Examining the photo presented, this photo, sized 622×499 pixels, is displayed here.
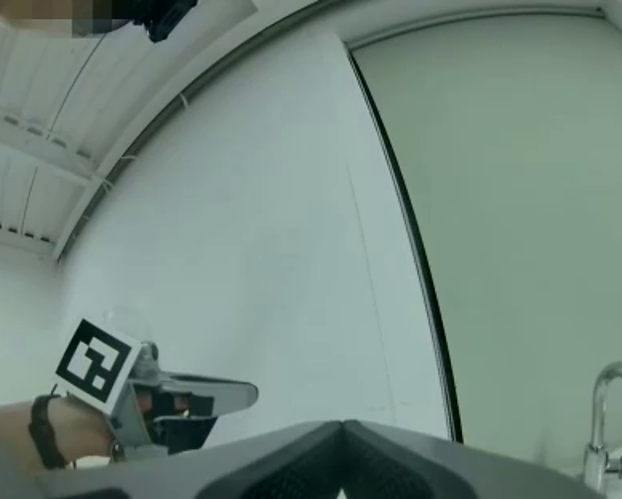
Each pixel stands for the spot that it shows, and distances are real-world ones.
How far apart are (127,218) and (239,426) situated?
4.493 ft

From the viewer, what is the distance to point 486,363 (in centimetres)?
42.7

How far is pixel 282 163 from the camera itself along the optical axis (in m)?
0.739

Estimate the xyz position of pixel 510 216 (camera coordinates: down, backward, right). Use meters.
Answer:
(-0.110, -0.521, 0.517)

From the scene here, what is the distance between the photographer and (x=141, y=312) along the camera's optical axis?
88.7 centimetres

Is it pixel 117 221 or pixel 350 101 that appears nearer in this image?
pixel 350 101

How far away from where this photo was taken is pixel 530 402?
13.54 inches

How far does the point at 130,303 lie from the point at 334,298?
1.007m

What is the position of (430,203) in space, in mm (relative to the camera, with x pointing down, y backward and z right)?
(-138, -636, 332)

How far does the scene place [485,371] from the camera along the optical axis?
422mm

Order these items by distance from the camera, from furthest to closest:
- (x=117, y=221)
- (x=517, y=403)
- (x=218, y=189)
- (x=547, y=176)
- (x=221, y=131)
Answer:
(x=117, y=221) → (x=221, y=131) → (x=218, y=189) → (x=547, y=176) → (x=517, y=403)

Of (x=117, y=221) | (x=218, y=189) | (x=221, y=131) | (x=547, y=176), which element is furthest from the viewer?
(x=117, y=221)

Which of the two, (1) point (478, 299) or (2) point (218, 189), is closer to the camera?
(1) point (478, 299)

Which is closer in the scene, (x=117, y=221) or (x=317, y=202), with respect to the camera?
(x=317, y=202)

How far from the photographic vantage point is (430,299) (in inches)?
21.47

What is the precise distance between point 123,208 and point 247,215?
121.6cm

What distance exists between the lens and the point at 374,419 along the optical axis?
1.234 feet

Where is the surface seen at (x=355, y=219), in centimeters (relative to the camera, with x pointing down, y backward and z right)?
(-6.9, -55.1, 10.1)

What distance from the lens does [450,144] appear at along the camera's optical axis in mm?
675

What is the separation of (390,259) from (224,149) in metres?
0.807

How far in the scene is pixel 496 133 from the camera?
0.616 meters

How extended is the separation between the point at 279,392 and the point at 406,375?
29.5 centimetres

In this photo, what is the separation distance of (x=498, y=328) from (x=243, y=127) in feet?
3.565
